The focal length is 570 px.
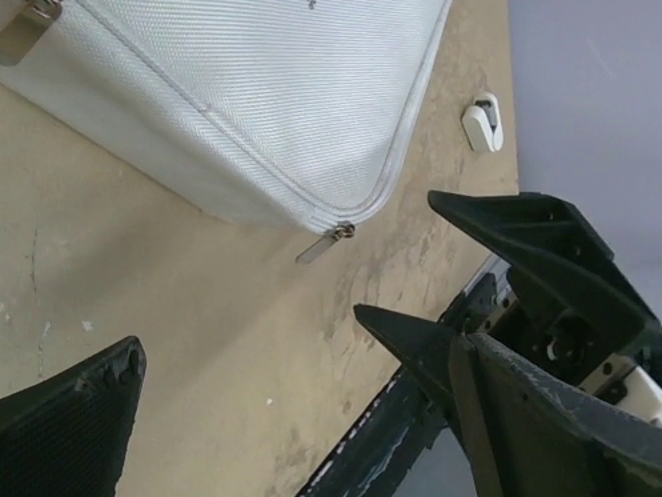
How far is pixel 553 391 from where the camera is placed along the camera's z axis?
0.346 feet

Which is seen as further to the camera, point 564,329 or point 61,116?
point 564,329

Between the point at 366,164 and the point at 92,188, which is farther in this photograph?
the point at 366,164

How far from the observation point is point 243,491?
1.345ft

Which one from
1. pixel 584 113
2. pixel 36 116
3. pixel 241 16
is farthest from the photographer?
pixel 584 113

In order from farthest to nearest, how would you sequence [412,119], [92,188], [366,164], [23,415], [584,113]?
[584,113], [412,119], [366,164], [92,188], [23,415]

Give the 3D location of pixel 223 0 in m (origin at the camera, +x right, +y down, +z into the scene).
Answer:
(-0.044, -0.101, 0.233)

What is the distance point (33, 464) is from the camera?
94mm

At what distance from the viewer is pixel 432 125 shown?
57.6 centimetres

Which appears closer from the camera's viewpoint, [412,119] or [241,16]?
[241,16]

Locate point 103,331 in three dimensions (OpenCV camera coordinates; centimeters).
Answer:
(-12.1, 4.4, 30.5)

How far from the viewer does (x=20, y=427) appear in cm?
9.0

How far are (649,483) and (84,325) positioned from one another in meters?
0.283

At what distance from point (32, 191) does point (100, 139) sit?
3.9 centimetres

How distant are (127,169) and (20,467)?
0.777 ft

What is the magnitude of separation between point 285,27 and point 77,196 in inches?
5.18

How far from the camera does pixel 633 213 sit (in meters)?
0.779

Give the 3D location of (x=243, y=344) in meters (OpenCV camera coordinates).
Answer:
(-0.060, 0.066, 0.392)

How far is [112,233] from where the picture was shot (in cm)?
30.3

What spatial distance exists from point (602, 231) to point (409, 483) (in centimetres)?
46.3

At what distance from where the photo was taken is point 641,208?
0.770 metres

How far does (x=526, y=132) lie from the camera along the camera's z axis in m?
0.813

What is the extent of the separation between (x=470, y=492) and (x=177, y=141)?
691mm
